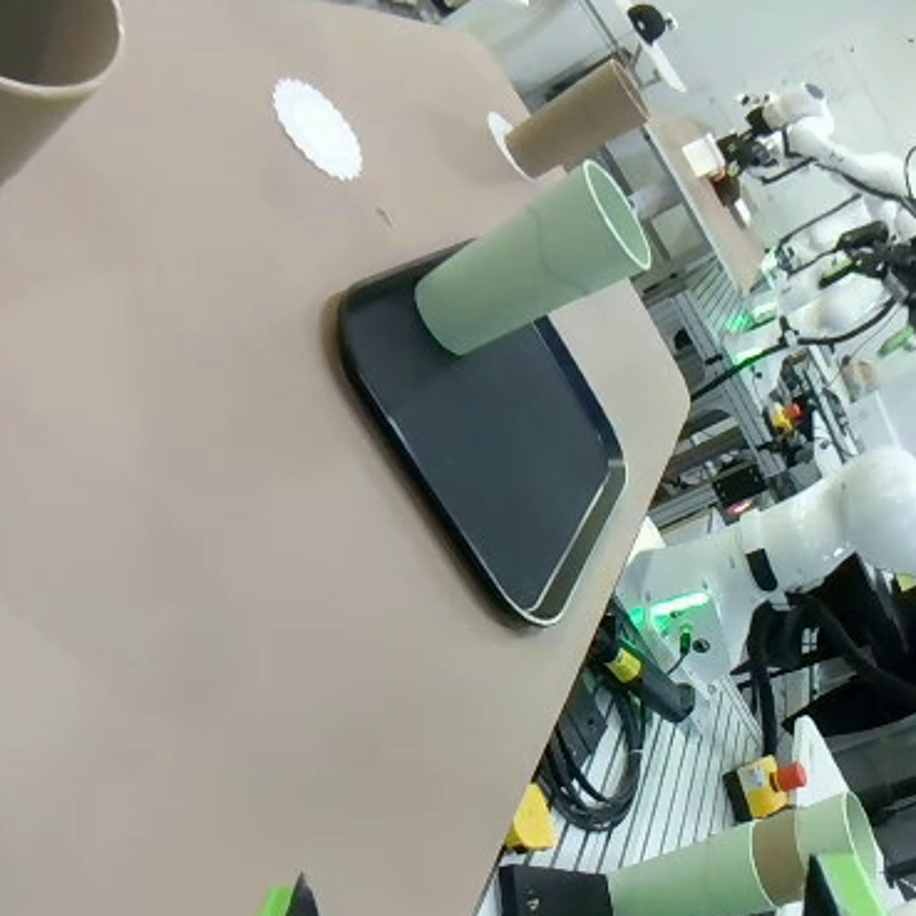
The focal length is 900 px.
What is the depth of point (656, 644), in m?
1.084
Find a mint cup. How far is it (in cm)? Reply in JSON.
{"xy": [574, 244], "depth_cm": 55.6}
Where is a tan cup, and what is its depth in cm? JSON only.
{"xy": [601, 107], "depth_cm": 92.6}
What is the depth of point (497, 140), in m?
0.941
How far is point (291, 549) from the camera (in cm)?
43.0
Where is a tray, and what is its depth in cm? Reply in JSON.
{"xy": [497, 430], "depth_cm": 66.9}
